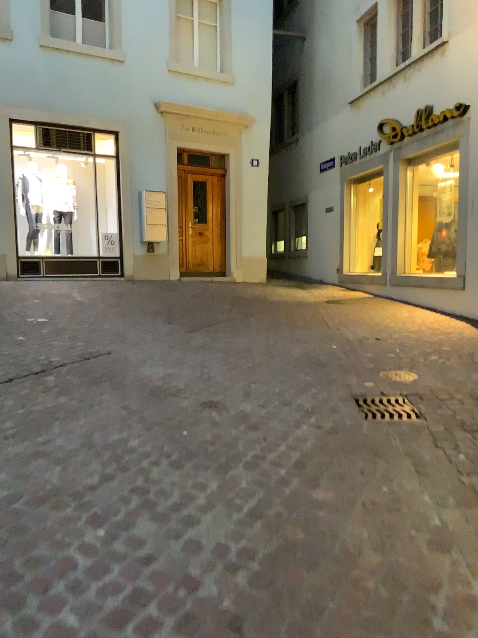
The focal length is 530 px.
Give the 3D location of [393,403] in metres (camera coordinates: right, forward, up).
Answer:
(1.08, 3.67, -0.64)

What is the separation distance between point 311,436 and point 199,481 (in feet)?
2.75

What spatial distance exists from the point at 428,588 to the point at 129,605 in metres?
1.00

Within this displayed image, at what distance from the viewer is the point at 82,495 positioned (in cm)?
227

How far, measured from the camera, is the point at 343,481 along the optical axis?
2.53m

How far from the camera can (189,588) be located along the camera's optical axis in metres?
1.75

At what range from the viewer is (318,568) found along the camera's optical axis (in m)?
1.88

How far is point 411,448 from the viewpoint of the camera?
291cm

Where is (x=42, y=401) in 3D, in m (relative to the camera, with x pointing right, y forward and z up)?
(-1.25, 3.38, -0.57)

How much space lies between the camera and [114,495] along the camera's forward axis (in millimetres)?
2293

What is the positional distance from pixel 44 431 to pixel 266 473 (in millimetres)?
1261

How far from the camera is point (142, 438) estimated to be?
291cm

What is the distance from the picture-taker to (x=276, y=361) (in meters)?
4.76

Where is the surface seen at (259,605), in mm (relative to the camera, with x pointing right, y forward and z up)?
(67, 1693, -941)

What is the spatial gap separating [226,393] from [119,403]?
0.76 meters

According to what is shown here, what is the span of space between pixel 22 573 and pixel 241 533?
0.79 m

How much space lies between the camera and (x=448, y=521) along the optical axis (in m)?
2.23
